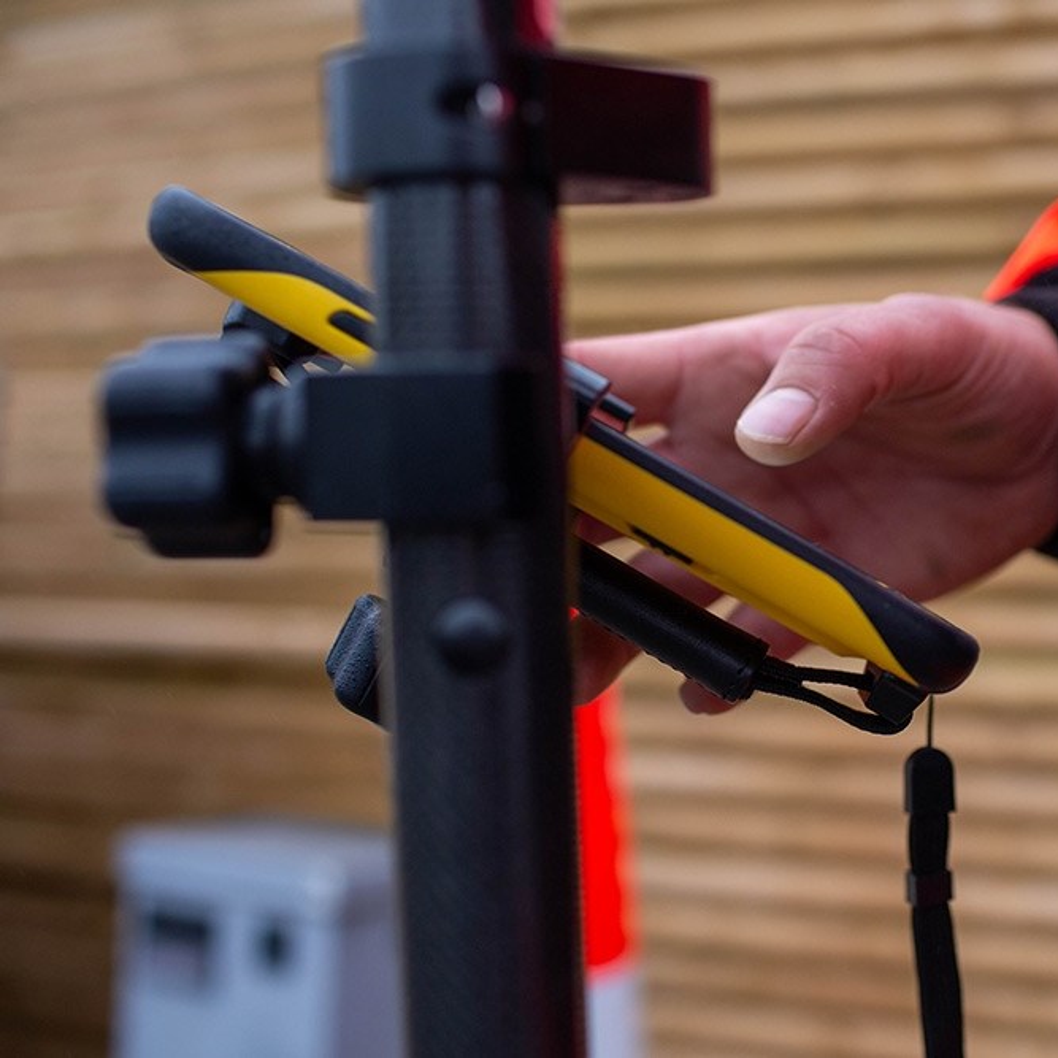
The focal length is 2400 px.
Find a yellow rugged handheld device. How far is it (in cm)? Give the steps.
Position in the image: (594, 467)
Edge pixels: (156, 213), (962, 676)
Apparent span = √((962 − 156)² + (676 − 213)²) = 930 px
Physical span ≈ 18.8 cm
Distance = focal length × physical span ÷ apparent span = 2400 × 18.8 ÷ 930 = 48.5 cm
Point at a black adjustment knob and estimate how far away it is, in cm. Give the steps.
Position in the image: (187, 446)
Edge pixels: (180, 338), (195, 555)
Apparent span = √((195 − 180)² + (555 − 338)²) = 218 px
Physical span ≈ 3.6 cm
Distance = focal length × physical span ÷ apparent span = 2400 × 3.6 ÷ 218 = 39.6 cm
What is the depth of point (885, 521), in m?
0.669
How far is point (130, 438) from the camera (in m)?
0.400
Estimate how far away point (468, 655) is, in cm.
39.1
